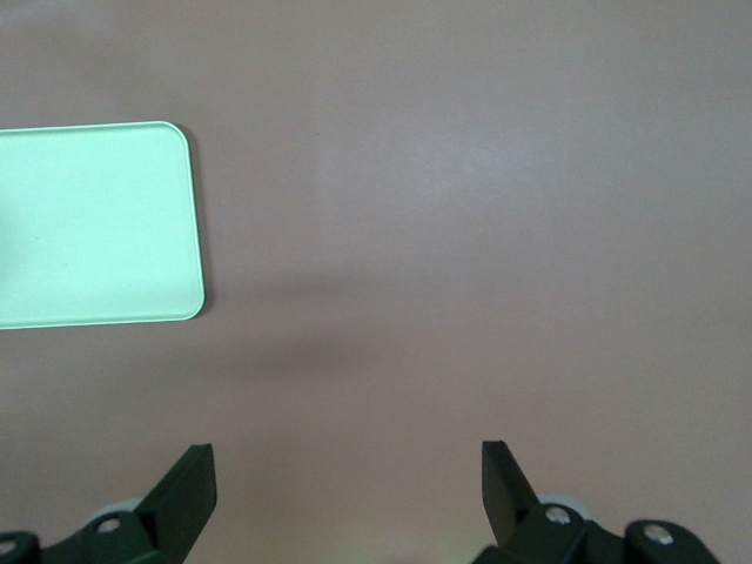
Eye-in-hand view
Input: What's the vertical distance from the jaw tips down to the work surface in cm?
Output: 46.5 cm
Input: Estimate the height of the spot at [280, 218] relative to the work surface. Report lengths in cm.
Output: 0.0 cm
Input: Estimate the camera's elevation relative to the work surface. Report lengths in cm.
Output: 61.8 cm
